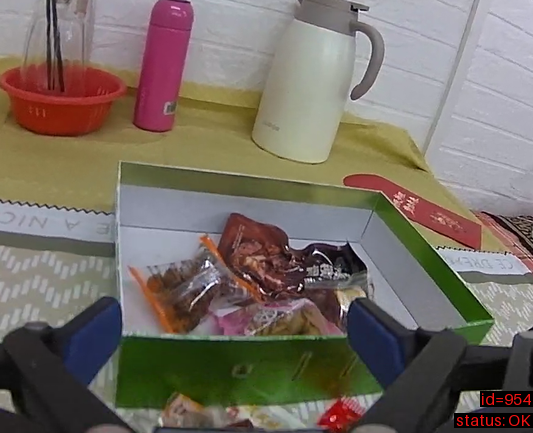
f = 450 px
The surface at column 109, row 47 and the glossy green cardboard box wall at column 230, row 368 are 22.8 in apart.
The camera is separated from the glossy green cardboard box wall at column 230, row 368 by 9.9 in.
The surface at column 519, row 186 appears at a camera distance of 39.6 in.
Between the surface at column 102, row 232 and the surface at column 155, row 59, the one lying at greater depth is the surface at column 155, row 59.
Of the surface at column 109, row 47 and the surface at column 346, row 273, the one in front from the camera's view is the surface at column 346, row 273.
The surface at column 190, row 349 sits 9.2 in from the camera.
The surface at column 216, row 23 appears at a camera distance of 26.4 in.
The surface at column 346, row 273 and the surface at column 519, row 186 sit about 33.0 in from each other.
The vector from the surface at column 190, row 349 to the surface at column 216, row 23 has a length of 22.8 in.
